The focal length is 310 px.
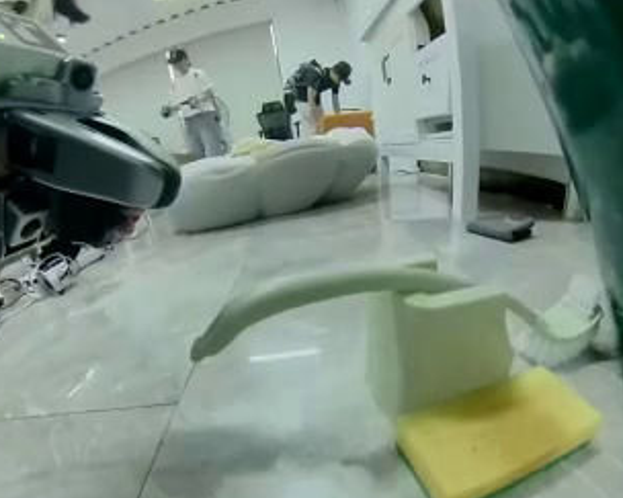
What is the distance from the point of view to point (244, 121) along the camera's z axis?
4931 mm

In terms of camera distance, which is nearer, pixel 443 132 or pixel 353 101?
pixel 443 132

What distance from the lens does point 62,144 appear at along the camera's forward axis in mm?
133

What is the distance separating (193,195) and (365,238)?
0.661 metres

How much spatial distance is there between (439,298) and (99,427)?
344 millimetres

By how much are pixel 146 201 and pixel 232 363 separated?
22.5cm

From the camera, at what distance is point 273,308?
166 millimetres

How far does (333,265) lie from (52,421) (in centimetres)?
51.1

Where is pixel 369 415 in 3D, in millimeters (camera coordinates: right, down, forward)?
(49, 132, 221)

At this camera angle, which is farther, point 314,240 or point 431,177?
point 431,177

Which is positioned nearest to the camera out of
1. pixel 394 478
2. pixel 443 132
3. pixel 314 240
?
pixel 394 478

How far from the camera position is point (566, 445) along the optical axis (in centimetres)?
14.1

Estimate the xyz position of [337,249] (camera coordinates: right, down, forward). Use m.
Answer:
(0.056, -0.001, 0.695)

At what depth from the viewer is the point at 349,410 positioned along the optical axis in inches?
9.02

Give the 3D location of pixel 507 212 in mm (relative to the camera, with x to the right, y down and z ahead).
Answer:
(614, -151, 930)

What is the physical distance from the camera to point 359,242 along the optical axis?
723 millimetres

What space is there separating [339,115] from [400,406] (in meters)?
2.969

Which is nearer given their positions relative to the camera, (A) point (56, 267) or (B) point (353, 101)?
(A) point (56, 267)

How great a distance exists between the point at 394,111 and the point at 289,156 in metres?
0.574

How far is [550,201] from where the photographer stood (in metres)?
1.075

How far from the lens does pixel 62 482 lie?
17.8 centimetres

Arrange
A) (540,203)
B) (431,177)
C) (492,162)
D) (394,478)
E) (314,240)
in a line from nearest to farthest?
(394,478)
(314,240)
(540,203)
(492,162)
(431,177)

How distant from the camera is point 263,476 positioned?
17.6cm
